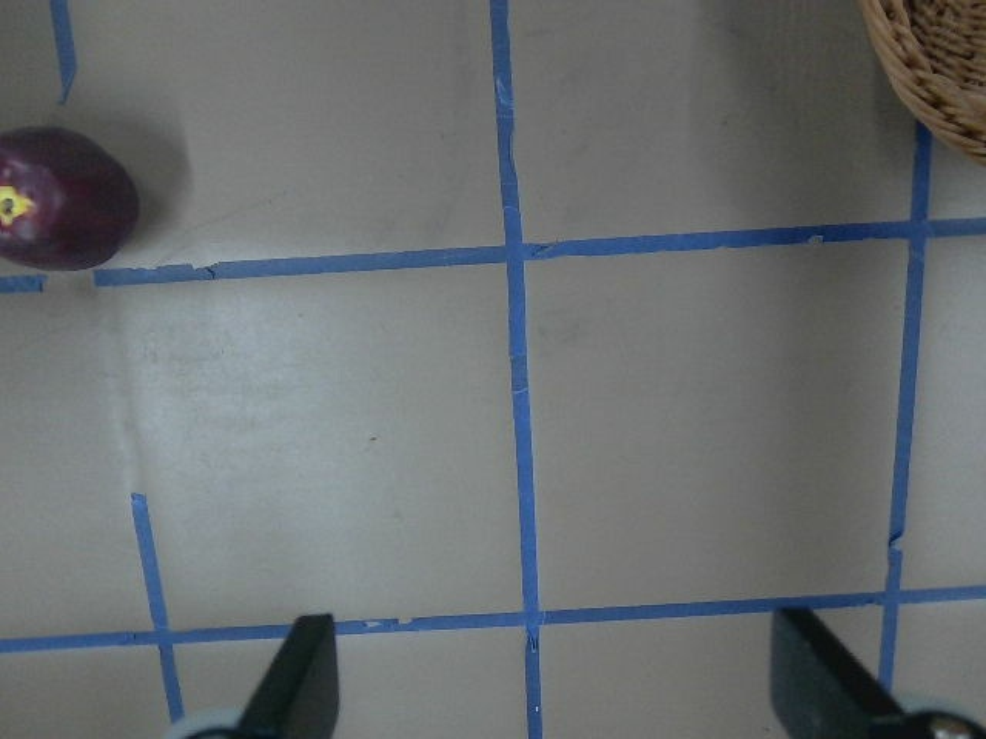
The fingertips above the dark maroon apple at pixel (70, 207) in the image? No.
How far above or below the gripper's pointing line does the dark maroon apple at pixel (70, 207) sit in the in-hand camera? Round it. Approximately 5 inches up.
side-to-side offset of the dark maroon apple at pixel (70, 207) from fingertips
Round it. 9 inches left, more or less.
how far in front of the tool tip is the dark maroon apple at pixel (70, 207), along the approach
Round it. Close to 8 inches.
